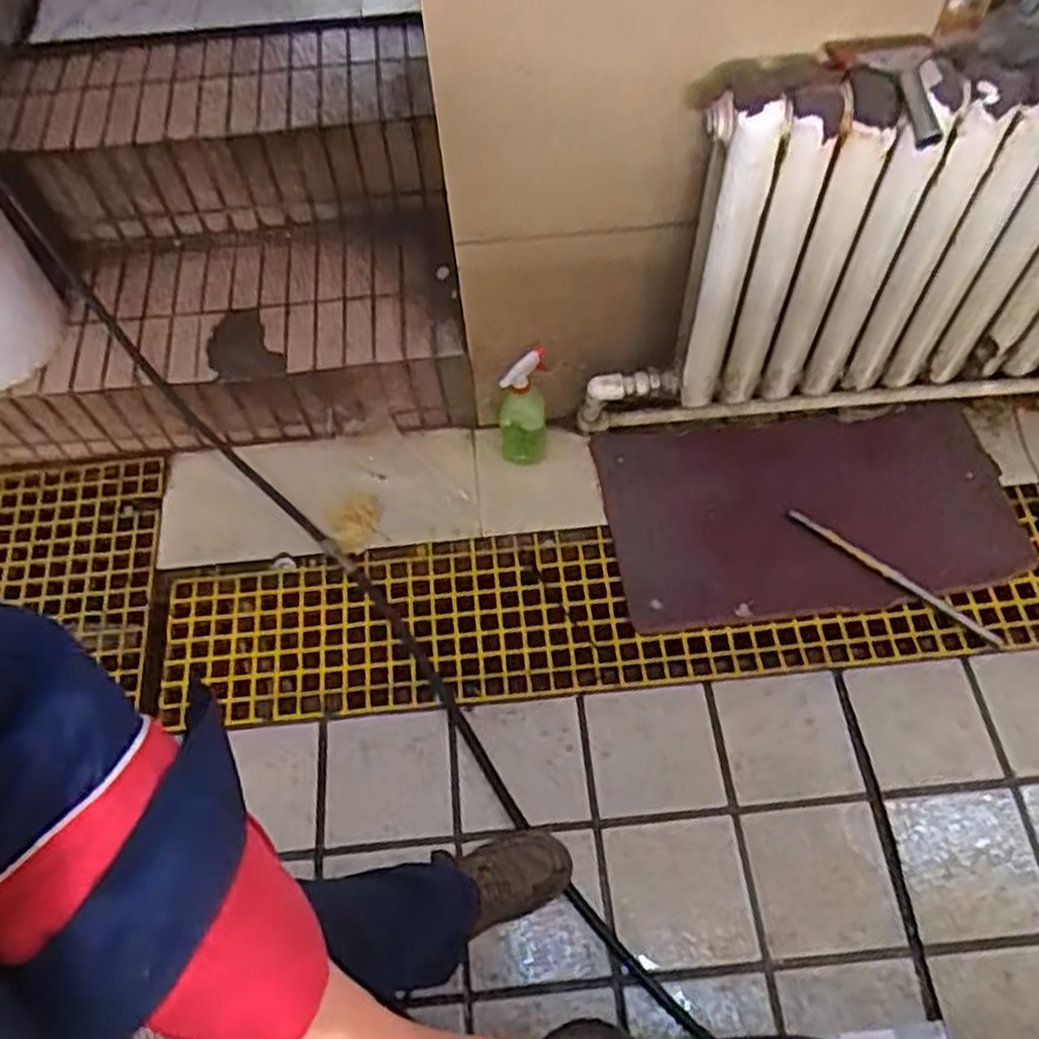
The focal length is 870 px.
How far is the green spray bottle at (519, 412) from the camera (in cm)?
153.3
